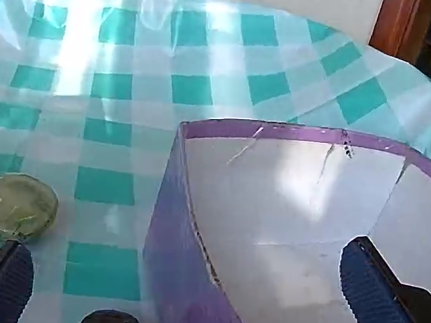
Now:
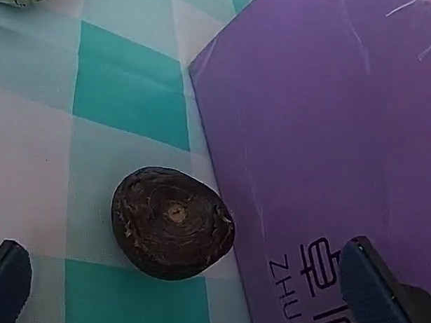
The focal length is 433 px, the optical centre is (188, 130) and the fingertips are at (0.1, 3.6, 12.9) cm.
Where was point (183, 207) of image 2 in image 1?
out of view
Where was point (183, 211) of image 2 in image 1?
out of view
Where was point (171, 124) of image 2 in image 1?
[128, 287]
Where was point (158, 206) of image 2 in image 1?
out of view
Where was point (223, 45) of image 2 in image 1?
[153, 228]
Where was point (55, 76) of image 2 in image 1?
[52, 275]
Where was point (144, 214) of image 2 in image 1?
out of view
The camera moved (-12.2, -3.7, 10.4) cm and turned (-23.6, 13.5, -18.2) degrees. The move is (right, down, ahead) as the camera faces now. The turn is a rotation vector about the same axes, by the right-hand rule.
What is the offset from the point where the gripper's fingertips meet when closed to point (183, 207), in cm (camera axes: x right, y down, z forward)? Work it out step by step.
In image 1: out of view, so can't triangulate
Estimated depth: about 14.0 cm
Right of the camera = (x - centre x) * depth / focal length = (183 - 188) * 14.0 / 433 = -0.2 cm
Down from the camera = (y - centre y) * depth / focal length = (207 - 130) * 14.0 / 433 = 2.5 cm
From the fingertips = (right, down, depth) - fingertips = (-0.2, 2.5, 14.0) - (0.1, 3.6, 12.9) = (-0.3, -1.1, 1.1) cm
Would closing now pinch that exact spot? maybe
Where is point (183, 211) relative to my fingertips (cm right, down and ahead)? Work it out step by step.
In image 1: out of view, so can't triangulate
Estimated depth: about 13.9 cm
Right of the camera = (x - centre x) * depth / focal length = (183 - 188) * 13.9 / 433 = -0.2 cm
Down from the camera = (y - centre y) * depth / focal length = (211 - 130) * 13.9 / 433 = 2.6 cm
From the fingertips = (right, down, depth) - fingertips = (-0.2, 2.6, 13.9) - (0.1, 3.6, 12.9) = (-0.3, -1.0, 1.0) cm
Would closing now pinch that exact spot? maybe
